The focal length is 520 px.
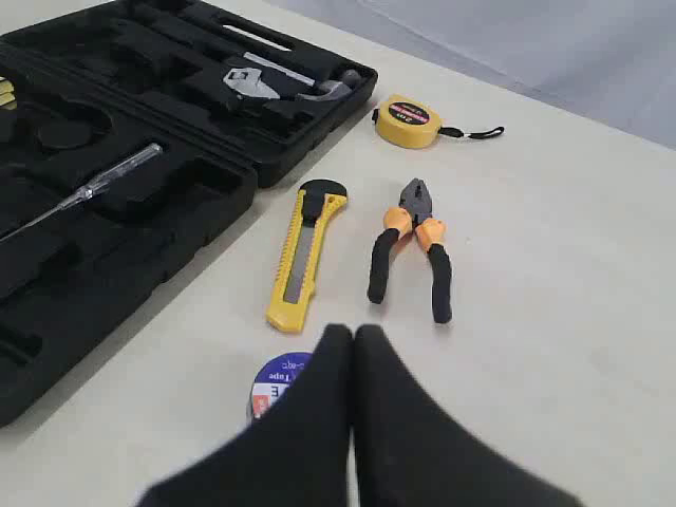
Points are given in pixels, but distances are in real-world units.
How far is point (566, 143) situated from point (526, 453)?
379mm

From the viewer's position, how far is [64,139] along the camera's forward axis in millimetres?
360

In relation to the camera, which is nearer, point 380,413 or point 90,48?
point 380,413

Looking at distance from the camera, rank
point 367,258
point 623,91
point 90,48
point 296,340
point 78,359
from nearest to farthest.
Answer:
point 78,359 < point 296,340 < point 367,258 < point 90,48 < point 623,91

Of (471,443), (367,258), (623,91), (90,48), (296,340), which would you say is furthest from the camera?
(623,91)

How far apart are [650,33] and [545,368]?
0.796 m

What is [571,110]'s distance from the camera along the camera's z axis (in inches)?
39.44

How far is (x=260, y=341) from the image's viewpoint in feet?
0.979

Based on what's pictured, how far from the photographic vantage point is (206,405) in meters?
0.265

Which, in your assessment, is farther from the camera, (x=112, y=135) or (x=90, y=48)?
(x=90, y=48)

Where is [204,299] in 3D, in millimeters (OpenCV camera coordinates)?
(-80, 40, 313)

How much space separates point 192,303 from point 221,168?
0.351 feet

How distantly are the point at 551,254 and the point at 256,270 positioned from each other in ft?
0.768

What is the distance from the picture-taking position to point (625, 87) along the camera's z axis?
3.088 feet

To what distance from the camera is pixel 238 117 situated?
0.435 metres

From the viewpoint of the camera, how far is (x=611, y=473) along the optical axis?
11.10 inches

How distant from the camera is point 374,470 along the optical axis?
0.066 metres

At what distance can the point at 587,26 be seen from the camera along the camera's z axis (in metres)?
0.914

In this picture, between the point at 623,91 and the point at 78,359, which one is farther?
the point at 623,91

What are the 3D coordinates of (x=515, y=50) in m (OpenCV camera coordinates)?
(0.333, -0.339, 0.976)

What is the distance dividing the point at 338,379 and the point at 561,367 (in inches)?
11.17

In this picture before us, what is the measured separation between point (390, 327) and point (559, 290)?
14.2 cm

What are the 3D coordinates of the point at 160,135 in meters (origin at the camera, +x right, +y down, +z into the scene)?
(-0.129, -0.071, 0.381)
